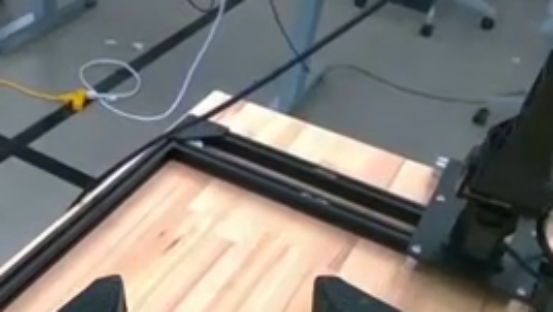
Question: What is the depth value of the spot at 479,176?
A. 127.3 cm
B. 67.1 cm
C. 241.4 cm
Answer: B. 67.1 cm

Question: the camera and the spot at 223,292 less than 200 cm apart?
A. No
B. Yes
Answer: B. Yes

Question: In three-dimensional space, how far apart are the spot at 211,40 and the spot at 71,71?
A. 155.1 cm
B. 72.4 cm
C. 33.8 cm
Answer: B. 72.4 cm

